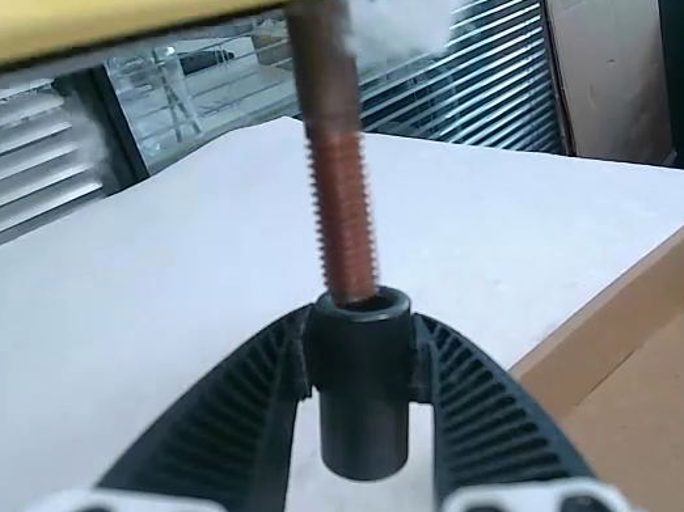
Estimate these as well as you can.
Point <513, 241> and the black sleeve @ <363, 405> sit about 29.4 cm from each other.
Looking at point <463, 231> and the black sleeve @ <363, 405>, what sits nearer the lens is the black sleeve @ <363, 405>.
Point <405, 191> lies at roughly 49.2 cm from the camera.
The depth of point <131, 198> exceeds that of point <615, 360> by 33.8 cm.
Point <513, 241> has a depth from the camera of 39.0 cm.
